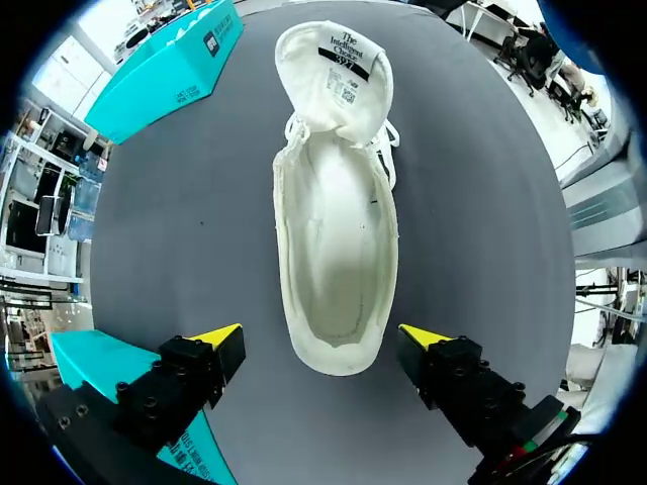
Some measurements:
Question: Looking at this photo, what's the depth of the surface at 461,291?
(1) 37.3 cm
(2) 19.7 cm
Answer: 2

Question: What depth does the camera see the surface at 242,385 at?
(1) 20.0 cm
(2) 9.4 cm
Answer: 1

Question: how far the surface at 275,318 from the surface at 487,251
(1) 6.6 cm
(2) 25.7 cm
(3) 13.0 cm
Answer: 2

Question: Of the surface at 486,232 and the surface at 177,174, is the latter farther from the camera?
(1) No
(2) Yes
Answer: 2

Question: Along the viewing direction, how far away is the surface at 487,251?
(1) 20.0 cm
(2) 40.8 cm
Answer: 1

